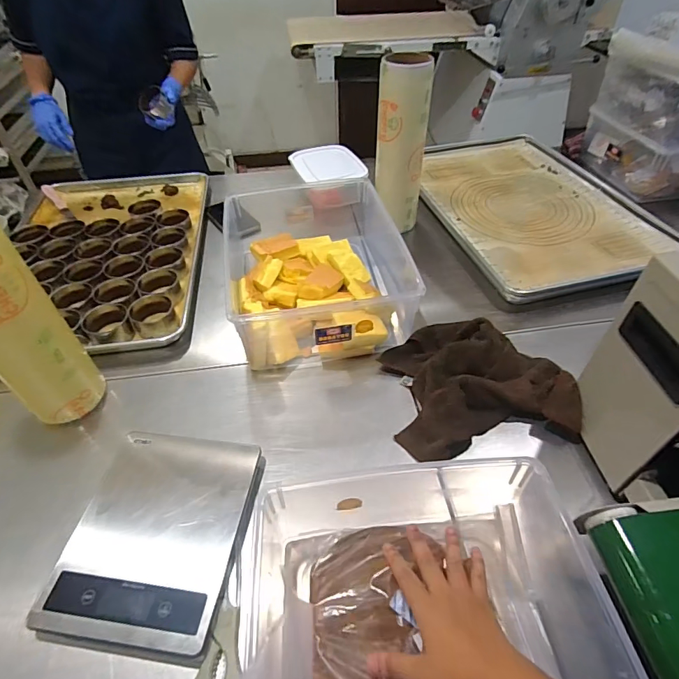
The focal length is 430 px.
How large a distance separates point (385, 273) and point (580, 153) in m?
0.67

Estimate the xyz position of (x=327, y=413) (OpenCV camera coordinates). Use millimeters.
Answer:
(-18, 107, 614)

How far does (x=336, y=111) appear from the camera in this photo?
8.364 ft

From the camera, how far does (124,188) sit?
106.7 cm

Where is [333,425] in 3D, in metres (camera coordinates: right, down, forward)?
(-0.008, 0.121, 0.600)

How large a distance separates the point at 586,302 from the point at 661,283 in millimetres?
283

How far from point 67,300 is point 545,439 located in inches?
31.60

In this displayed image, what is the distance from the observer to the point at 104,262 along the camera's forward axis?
823 mm

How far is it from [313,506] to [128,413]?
0.31 metres

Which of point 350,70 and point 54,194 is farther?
point 350,70

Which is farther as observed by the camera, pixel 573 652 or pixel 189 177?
pixel 189 177

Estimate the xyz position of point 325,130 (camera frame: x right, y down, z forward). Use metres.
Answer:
(-0.089, -1.304, 2.668)

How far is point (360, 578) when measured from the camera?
443 millimetres

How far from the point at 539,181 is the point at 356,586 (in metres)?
0.98

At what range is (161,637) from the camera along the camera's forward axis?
16.26 inches

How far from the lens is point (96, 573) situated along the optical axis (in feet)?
1.48

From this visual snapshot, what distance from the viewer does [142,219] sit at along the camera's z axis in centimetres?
90.2

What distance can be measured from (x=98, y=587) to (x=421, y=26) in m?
2.10

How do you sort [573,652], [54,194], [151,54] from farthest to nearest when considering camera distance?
[151,54] → [54,194] → [573,652]

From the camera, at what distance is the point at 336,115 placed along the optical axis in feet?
8.39

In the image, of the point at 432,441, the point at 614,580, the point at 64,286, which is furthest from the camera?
the point at 64,286

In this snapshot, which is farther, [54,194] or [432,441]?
[54,194]

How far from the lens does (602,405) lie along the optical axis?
515 mm
